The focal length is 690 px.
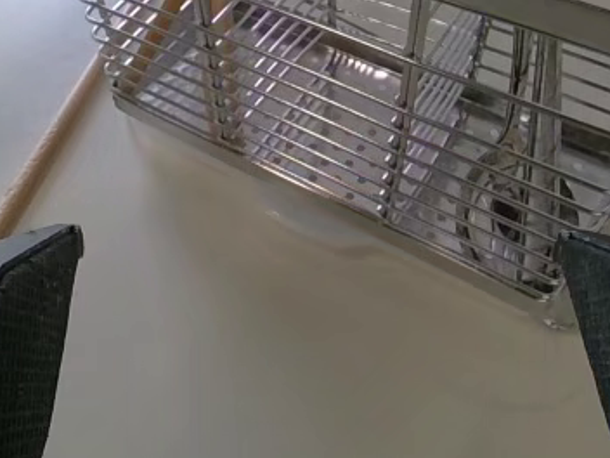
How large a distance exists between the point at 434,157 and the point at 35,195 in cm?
17.6

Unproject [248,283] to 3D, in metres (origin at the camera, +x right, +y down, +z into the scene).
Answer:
(-0.023, 0.022, 0.274)

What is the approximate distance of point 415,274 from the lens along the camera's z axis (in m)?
0.278

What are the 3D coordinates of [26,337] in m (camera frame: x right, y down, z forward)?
(-0.032, 0.013, 0.077)

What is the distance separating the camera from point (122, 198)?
0.973 ft

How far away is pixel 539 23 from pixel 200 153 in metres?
0.185

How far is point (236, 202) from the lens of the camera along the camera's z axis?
0.977 ft

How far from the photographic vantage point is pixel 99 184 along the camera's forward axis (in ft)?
0.986

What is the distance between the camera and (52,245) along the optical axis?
0.089m

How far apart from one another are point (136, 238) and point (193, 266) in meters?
0.029

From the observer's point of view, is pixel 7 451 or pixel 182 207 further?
pixel 182 207

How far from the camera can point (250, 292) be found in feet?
0.891

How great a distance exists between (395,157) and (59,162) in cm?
16.2

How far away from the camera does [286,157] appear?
11.92 inches

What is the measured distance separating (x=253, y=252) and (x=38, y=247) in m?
0.198

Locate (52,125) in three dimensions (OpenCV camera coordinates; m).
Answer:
(-0.121, -0.050, 0.316)

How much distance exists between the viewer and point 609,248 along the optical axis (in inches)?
3.74

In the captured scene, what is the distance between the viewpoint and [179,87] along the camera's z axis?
0.324 metres

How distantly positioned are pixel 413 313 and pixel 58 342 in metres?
0.193
